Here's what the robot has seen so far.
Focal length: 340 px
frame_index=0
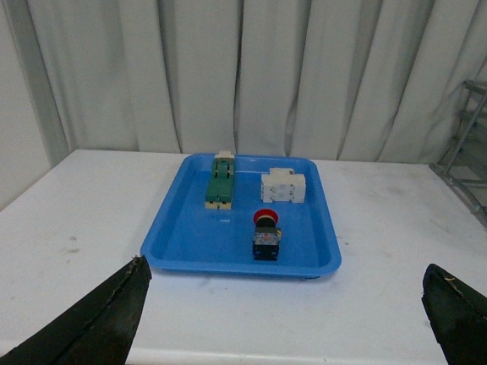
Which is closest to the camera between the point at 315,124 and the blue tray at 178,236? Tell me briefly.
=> The blue tray at 178,236 is in front.
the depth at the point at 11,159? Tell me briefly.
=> Depth: 60 centimetres.
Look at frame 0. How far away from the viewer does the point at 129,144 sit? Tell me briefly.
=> The camera is 76 centimetres from the point at 129,144.
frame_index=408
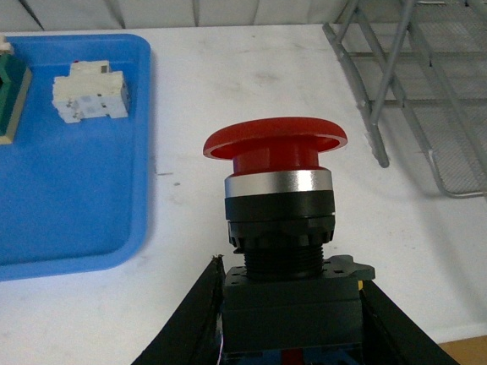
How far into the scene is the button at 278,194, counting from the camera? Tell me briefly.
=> I'd estimate 8 centimetres.
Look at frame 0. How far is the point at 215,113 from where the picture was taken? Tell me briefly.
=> About 70 centimetres.
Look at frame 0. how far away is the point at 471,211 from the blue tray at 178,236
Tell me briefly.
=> Around 52 centimetres.
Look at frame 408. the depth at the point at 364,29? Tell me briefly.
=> It's about 46 centimetres away.
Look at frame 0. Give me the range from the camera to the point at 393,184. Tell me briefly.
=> Looks like 67 centimetres.
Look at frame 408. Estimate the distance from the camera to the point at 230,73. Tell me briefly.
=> I'd say 48 centimetres.
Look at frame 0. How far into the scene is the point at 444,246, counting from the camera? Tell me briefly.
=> About 52 centimetres.
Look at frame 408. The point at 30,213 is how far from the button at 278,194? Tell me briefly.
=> I'd say 35 centimetres.
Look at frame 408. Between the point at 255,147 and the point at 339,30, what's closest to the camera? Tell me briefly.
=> The point at 255,147, by the look of it.
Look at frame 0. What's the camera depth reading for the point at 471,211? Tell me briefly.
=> It's 60 centimetres away.
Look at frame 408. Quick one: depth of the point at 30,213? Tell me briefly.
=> I'd estimate 34 centimetres.
